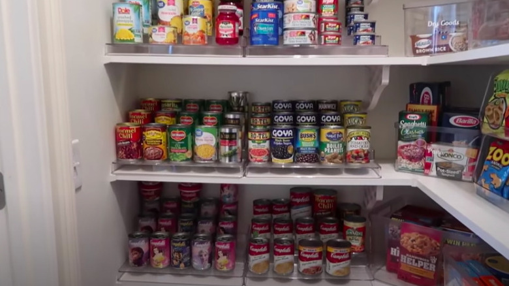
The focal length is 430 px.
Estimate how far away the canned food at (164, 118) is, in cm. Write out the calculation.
Edges: (154, 117), (176, 118)
True size ≈ 7.7 cm
Size in the image = sqrt((176 - 154)^2 + (118 - 117)^2) = 22 px
Distance = focal length * true size / size in the image = 430 * 7.7 / 22 = 150.5 cm
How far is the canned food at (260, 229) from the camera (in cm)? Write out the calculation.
Edges: (260, 216), (260, 237)
True size ≈ 7.3 cm
Size in the image = 237 - 216 = 21 px
Distance = focal length * true size / size in the image = 430 * 7.3 / 21 = 149.5 cm
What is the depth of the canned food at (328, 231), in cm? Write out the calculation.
Edges: (325, 217), (325, 242)
True size ≈ 9.1 cm
Size in the image = 242 - 217 = 25 px
Distance = focal length * true size / size in the image = 430 * 9.1 / 25 = 156.5 cm
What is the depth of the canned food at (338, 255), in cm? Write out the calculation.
Edges: (338, 238), (338, 277)
True size ≈ 13.0 cm
Size in the image = 277 - 238 = 39 px
Distance = focal length * true size / size in the image = 430 * 13.0 / 39 = 143.3 cm
